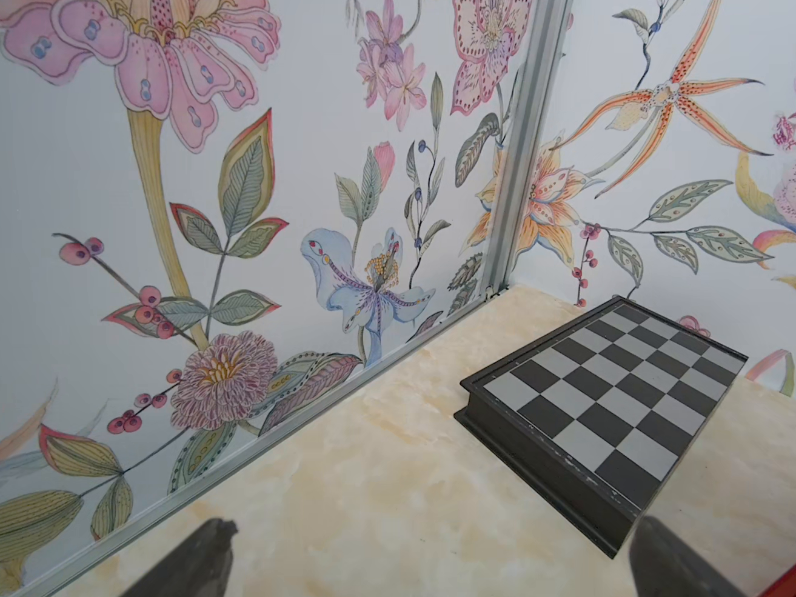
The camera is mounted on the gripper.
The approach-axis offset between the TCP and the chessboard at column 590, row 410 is 21.3 cm.
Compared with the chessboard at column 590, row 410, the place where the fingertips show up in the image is lower.
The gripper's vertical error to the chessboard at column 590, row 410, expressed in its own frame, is 13.9 cm down.
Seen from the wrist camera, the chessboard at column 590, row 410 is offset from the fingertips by 13.4 cm right.
